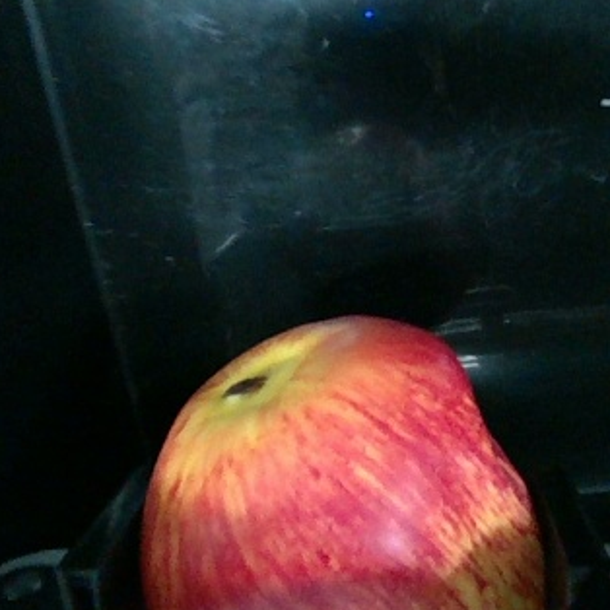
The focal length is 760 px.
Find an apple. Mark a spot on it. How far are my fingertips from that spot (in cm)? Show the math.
Where the fingertips would meet: pixel (353, 493), depth ≈ 16.4 cm
Apple: pixel (346, 502), depth ≈ 10.9 cm
Ahead = object depth − fingertip depth = 10.9 − 16.4 = -5.5 cm
Right of the fingertips ≈ 0.3 cm
Down from the fingertips ≈ -2.0 cm
Distance = √(ahead² + right² + down²) = √((-5.5)² + 0.3² + (-2.0)²) = 5.9 cm
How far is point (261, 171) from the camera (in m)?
0.189
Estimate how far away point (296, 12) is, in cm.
17.7
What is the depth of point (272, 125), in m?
0.186
